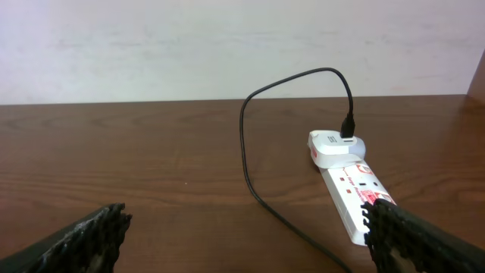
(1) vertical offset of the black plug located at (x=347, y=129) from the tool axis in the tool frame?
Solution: down 6.2 cm
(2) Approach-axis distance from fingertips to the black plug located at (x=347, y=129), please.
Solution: 24.2 cm
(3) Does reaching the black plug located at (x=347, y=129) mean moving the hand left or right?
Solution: right
